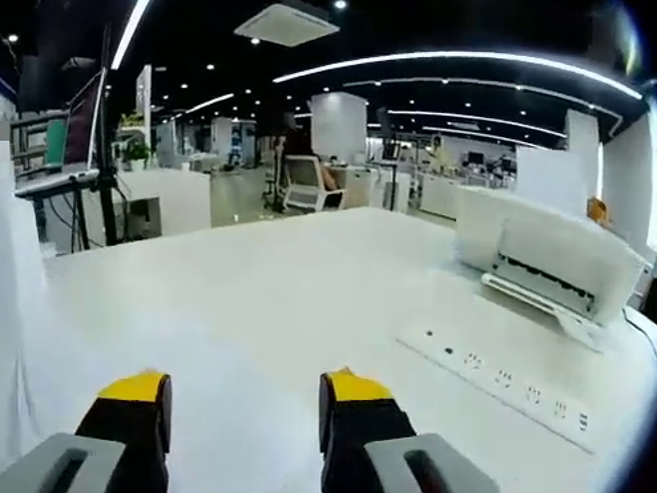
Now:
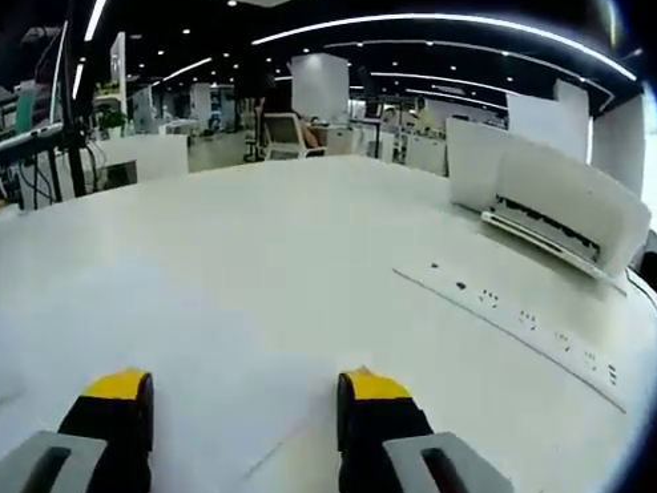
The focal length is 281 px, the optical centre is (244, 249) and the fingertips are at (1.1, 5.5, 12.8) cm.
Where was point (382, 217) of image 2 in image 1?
[390, 283]
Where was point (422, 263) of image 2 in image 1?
[418, 331]
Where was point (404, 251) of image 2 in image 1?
[404, 316]
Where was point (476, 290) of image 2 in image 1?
[462, 354]
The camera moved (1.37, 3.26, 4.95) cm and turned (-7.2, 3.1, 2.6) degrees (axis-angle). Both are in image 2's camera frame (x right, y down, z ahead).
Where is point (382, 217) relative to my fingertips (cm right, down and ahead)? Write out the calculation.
Same point in image 1: (390, 283)
Lens distortion: too large to triangulate
Depth by eye: about 32.1 cm
Right of the camera: about 17.4 cm
Down from the camera: about -4.1 cm
Offset = (right, down, depth) - fingertips = (17.4, -4.1, 32.1) - (1.1, 5.5, 12.8) = (16.3, -9.6, 19.3) cm
Would the fingertips close on that exact spot? no
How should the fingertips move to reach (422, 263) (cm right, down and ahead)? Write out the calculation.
Same point in image 1: (418, 331)
Lens distortion: too large to triangulate
Depth by eye: about 21.6 cm
Right of the camera: about 16.1 cm
Down from the camera: about 1.3 cm
Offset = (right, down, depth) - fingertips = (16.1, 1.3, 21.6) - (1.1, 5.5, 12.8) = (15.0, -4.2, 8.8) cm
Would the fingertips close on that exact spot? no
